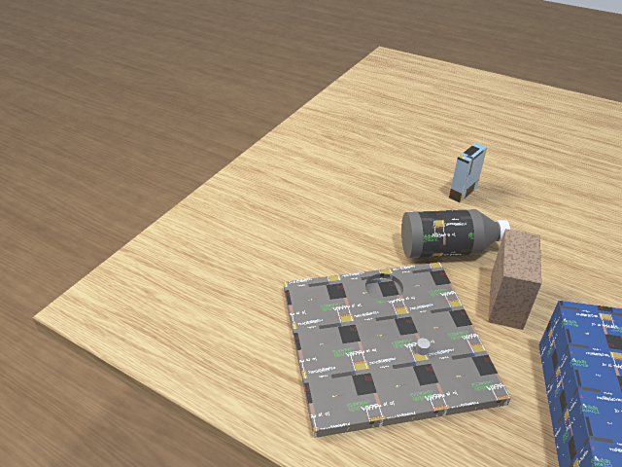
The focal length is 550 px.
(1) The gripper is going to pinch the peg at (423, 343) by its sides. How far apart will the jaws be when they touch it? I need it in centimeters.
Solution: 1.5
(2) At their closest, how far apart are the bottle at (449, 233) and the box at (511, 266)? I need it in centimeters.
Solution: 2.5
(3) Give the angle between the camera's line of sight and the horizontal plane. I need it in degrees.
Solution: 41
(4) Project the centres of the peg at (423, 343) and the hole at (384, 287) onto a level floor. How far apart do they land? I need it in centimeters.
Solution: 10.8
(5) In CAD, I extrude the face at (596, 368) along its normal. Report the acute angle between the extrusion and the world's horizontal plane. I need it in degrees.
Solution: 90
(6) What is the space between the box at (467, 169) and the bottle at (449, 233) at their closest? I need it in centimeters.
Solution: 7.7
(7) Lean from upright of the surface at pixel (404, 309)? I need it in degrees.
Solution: 90
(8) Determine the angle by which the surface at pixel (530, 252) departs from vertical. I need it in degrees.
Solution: 90
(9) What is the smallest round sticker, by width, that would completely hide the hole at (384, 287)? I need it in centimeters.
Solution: 5.0
